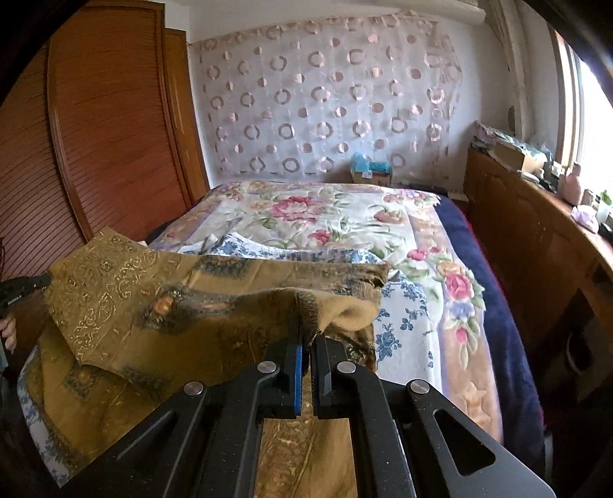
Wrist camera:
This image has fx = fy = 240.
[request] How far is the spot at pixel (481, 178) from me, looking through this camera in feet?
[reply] 4.5
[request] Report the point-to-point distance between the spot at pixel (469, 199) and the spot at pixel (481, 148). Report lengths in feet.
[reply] 1.5
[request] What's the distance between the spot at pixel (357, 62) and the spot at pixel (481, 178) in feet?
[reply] 4.2
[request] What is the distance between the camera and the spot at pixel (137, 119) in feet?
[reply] 2.5
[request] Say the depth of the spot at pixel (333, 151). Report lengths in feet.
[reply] 6.0
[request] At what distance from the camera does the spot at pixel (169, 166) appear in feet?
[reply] 3.5
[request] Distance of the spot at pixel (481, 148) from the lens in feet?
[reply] 4.3
